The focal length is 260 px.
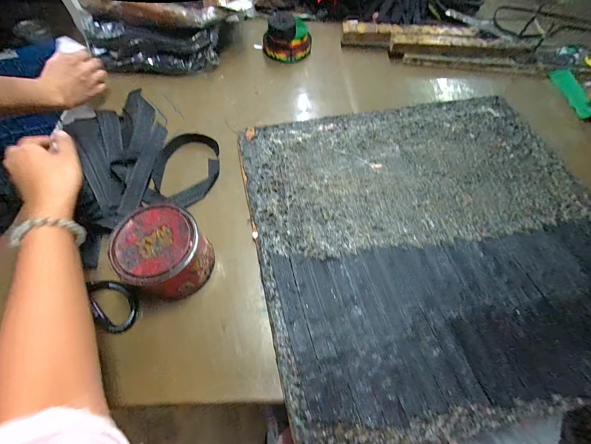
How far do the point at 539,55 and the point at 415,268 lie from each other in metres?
0.682

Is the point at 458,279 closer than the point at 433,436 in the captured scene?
No

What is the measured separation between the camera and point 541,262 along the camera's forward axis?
0.393 m

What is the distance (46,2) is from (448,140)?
1825 mm

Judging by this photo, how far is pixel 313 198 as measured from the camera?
0.444 metres

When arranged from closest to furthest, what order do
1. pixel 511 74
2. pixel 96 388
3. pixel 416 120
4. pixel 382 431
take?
pixel 96 388 < pixel 382 431 < pixel 416 120 < pixel 511 74

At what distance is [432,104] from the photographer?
57.0cm

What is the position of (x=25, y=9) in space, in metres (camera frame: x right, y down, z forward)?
(-1.234, -0.969, 1.208)

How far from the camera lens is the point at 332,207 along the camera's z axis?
436 mm

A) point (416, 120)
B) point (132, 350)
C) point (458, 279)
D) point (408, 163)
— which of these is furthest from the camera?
point (416, 120)

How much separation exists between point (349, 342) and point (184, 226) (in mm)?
255

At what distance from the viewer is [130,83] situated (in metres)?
0.582

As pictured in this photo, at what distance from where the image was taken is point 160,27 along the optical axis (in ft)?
1.760

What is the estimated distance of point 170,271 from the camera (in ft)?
0.997

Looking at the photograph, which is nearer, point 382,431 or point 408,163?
point 382,431

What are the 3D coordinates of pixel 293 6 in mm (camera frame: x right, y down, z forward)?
(-6, -643, 789)

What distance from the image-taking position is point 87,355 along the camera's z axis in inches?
9.93

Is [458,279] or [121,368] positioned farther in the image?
[458,279]

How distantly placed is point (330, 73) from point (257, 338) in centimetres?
58.2

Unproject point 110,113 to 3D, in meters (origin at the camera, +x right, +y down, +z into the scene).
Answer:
(-0.350, -0.205, 0.501)

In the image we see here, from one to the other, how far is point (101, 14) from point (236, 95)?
0.983 ft

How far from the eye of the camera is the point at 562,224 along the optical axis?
0.432m

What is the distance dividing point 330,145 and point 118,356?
1.502 feet
